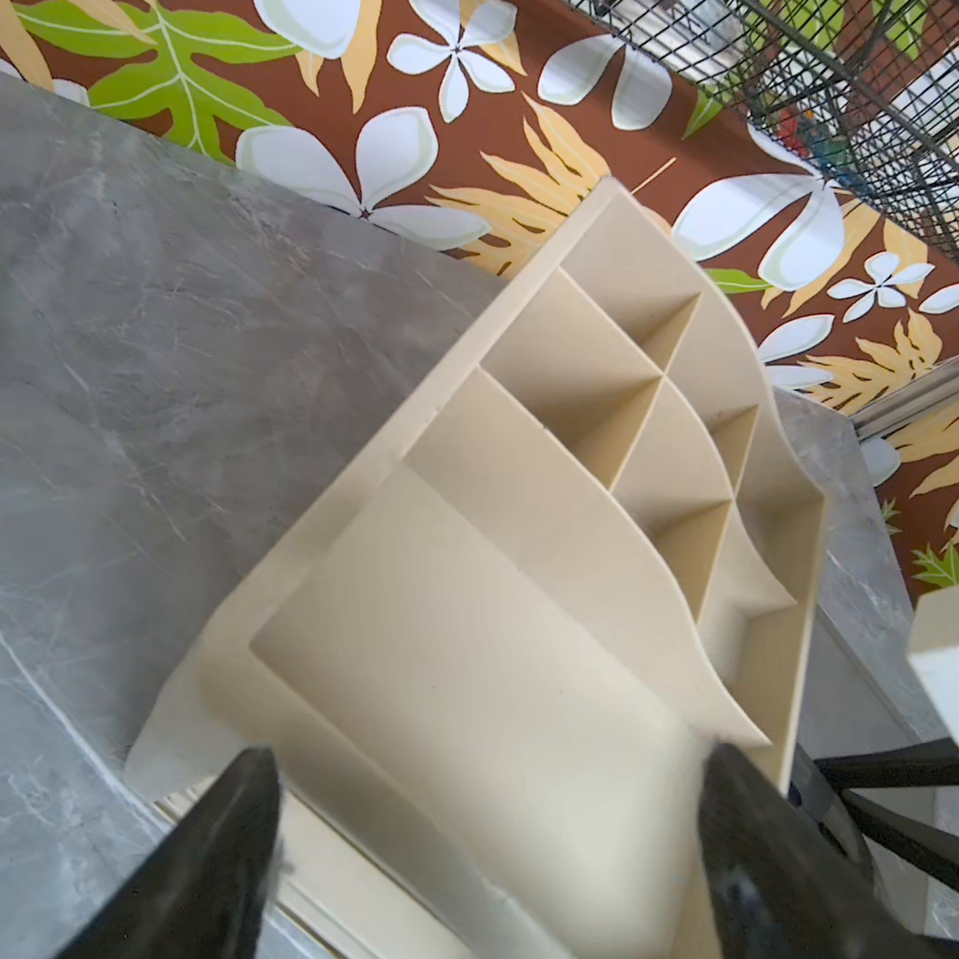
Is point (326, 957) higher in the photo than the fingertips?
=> No.
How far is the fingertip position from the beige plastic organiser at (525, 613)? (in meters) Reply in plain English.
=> Straight-line range from the fingertips to the beige plastic organiser: 0.100 meters.
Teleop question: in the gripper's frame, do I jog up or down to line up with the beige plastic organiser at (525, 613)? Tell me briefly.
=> Shift down.
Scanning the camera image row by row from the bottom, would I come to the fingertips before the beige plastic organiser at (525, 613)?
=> Yes.
